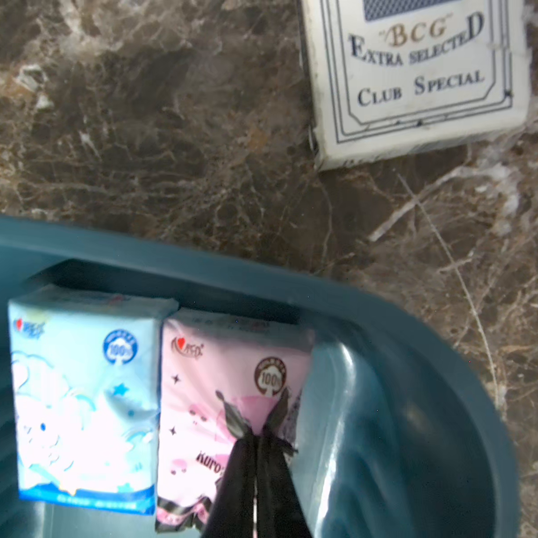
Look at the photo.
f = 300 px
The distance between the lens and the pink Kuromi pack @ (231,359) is 10 centimetres.
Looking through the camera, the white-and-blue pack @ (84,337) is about 10 centimetres away.
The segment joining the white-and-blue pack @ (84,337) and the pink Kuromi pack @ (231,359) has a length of 5 centimetres.
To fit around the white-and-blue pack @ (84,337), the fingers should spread 5 centimetres.
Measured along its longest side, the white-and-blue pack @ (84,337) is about 7 centimetres.
